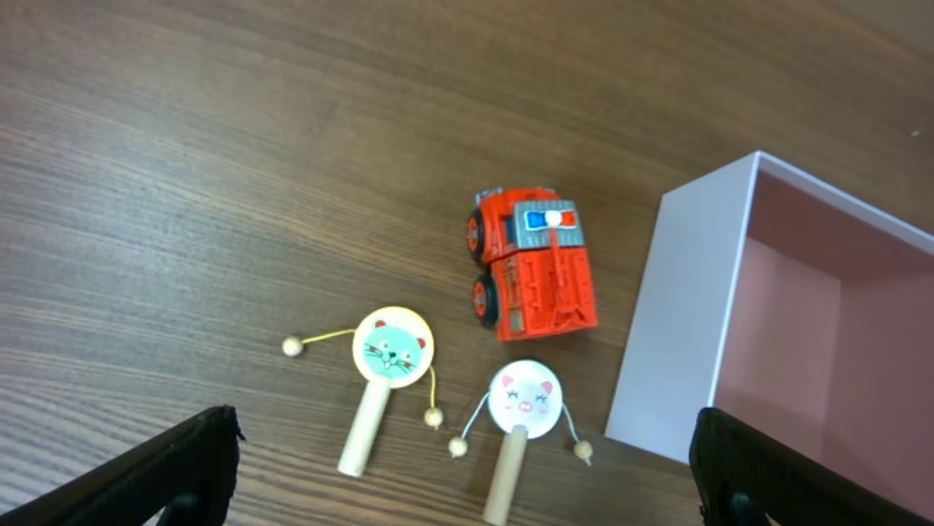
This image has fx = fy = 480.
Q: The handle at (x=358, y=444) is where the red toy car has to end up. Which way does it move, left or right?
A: Left.
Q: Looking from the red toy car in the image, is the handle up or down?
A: Down.
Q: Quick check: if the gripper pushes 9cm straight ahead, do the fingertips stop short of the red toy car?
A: Yes.
